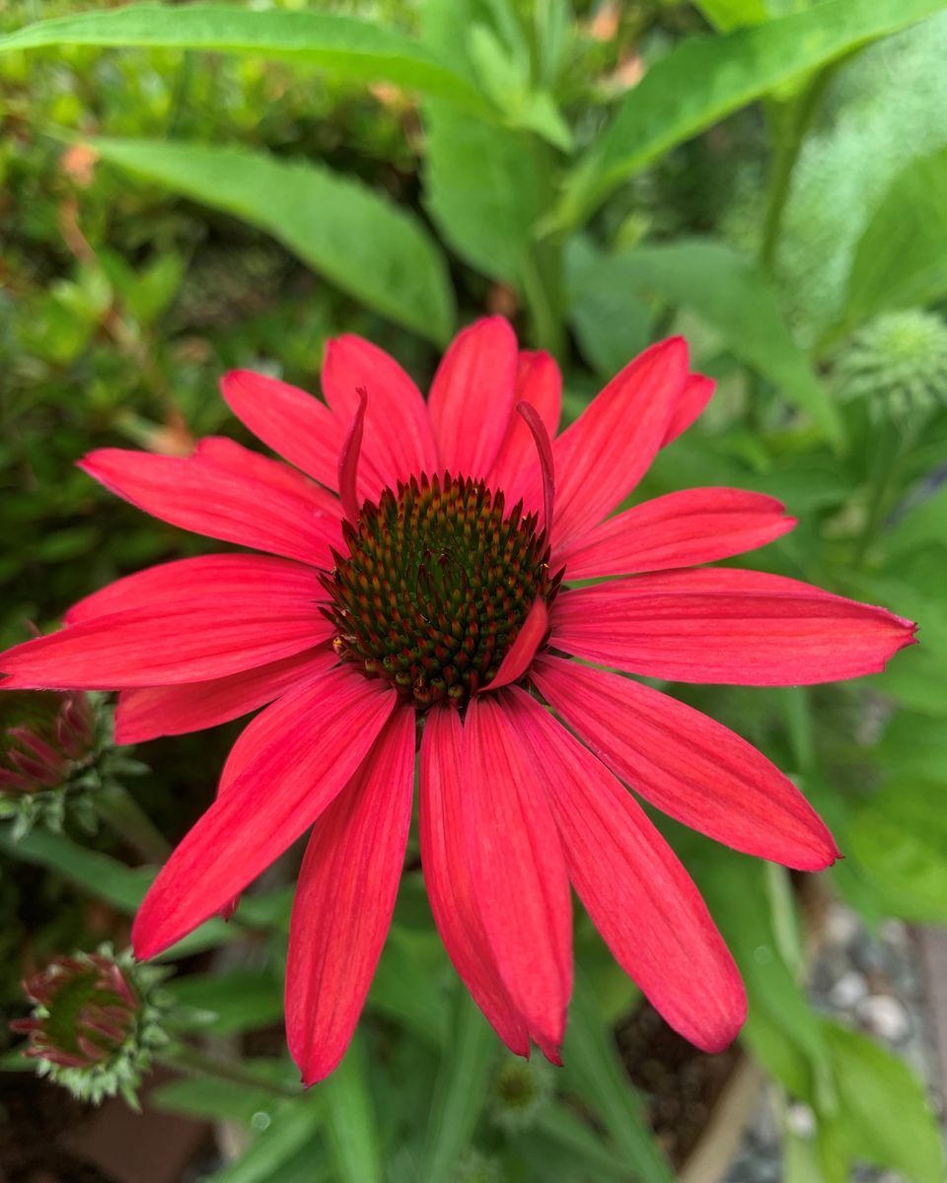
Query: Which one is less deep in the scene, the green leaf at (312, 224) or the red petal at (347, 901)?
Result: the red petal
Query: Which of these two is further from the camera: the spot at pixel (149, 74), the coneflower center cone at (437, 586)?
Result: the spot at pixel (149, 74)
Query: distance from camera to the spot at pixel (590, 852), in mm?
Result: 149 millimeters
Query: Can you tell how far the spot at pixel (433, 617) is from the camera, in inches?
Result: 6.6 inches
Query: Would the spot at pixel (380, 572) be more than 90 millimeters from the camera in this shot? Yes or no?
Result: yes
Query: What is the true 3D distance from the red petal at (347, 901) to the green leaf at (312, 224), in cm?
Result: 14.9 centimeters
